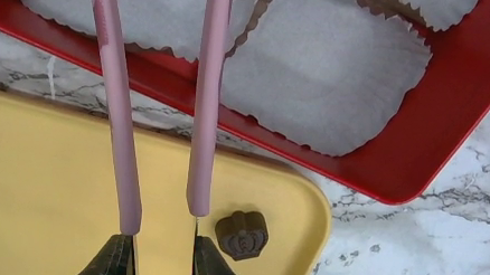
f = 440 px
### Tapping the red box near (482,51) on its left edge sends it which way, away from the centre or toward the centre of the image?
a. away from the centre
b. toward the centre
a

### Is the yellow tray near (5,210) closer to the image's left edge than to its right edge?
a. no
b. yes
b

